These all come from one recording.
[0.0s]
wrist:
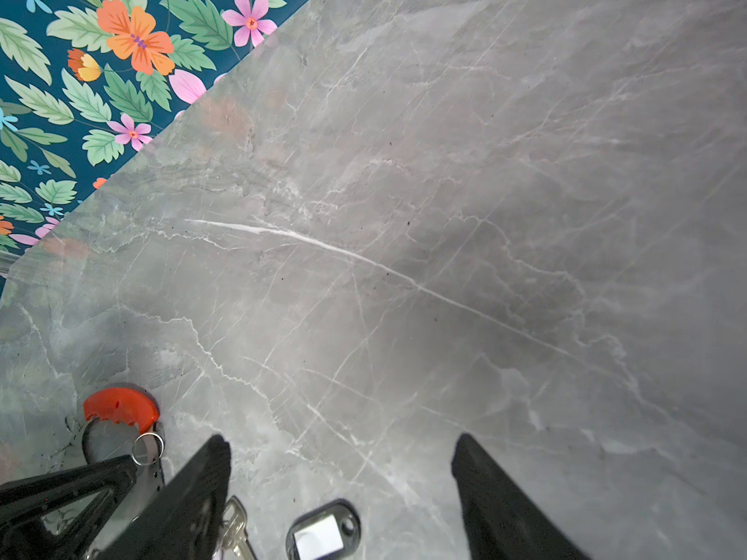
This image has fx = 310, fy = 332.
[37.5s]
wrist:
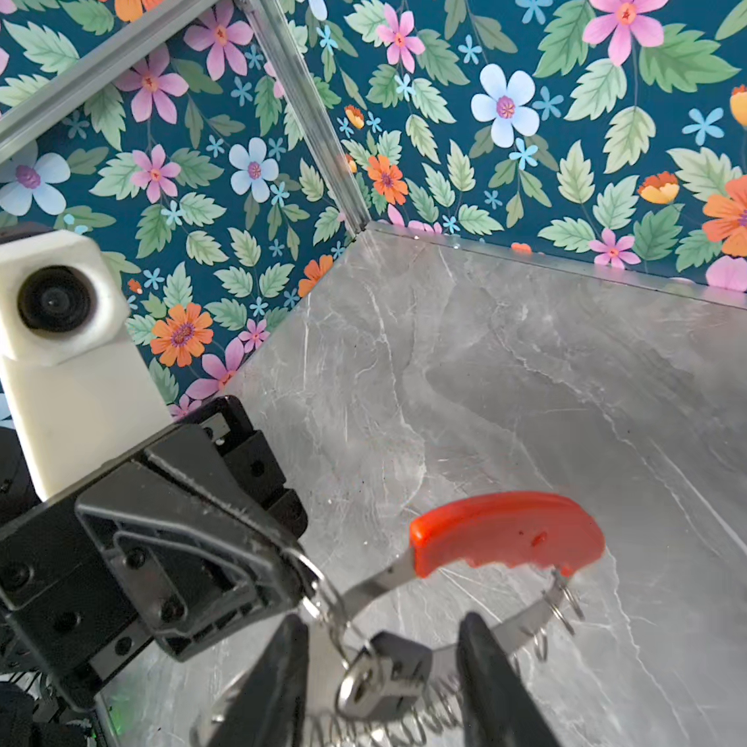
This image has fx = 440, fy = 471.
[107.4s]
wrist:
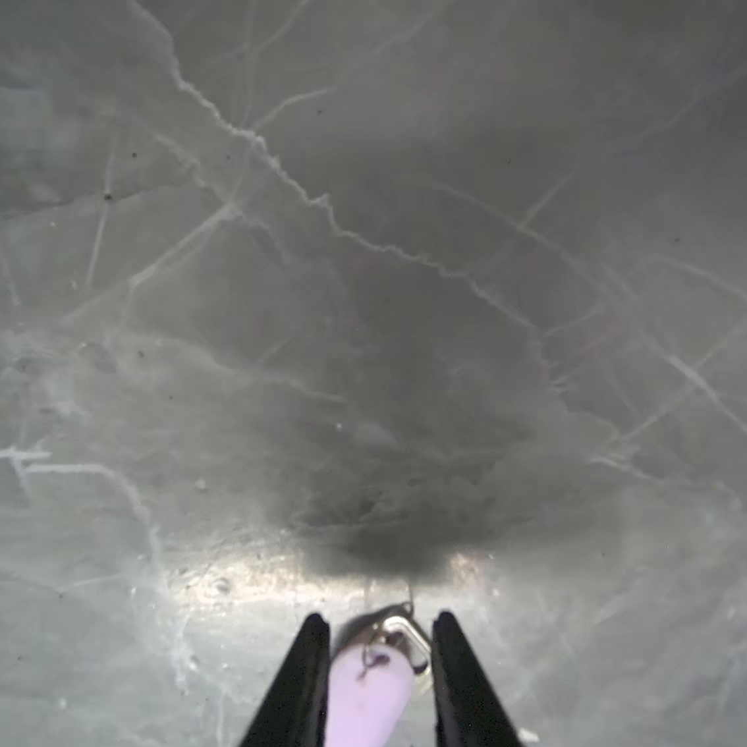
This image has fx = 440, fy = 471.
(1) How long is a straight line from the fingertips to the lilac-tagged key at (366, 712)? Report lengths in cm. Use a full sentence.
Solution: The lilac-tagged key at (366, 712) lies roughly 3.8 cm from the fingertips.
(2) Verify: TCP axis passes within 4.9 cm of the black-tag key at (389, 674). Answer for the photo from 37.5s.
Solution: Yes
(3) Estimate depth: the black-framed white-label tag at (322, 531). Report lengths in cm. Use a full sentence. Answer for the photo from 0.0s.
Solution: The black-framed white-label tag at (322, 531) is at a depth of 17.0 cm.
